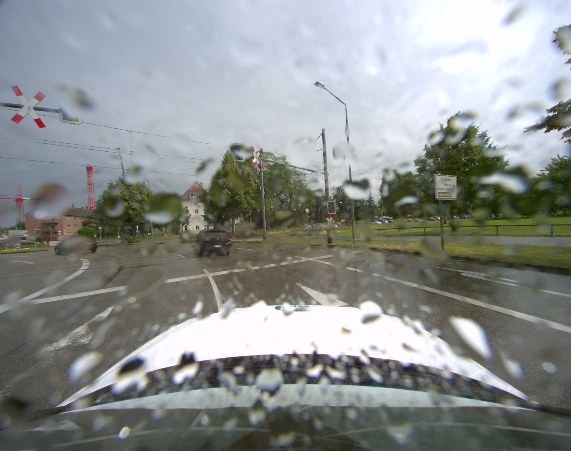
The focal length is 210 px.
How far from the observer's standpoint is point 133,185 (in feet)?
110

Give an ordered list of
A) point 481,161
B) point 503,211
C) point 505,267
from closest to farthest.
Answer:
point 505,267 → point 481,161 → point 503,211

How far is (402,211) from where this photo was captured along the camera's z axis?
79.5 meters

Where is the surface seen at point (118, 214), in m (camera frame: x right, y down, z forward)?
(-25.70, -1.42, 32.17)

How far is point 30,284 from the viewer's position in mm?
6877

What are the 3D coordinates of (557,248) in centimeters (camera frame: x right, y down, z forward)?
(1049, 94, 837)

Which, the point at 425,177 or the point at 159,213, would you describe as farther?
the point at 159,213

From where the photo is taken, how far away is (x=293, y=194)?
138 ft

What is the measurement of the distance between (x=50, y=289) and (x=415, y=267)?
1098cm

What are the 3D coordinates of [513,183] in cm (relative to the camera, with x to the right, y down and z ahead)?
(3914, -698, 3733)

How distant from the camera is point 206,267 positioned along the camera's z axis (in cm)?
1121

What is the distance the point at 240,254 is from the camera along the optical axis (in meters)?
12.0

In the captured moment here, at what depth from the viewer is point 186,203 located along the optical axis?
70839 millimetres

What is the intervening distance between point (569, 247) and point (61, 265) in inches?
897

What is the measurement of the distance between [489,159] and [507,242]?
791 cm

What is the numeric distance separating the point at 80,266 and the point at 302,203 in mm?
40921

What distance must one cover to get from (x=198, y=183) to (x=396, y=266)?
261 ft

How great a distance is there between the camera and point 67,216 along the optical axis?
73.4 metres

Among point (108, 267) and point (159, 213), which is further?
point (159, 213)

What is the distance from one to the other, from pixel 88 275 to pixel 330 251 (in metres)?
10.6

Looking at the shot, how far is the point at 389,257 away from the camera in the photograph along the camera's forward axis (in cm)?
868

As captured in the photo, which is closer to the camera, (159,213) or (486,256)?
(486,256)

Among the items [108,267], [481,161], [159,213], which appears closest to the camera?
[108,267]
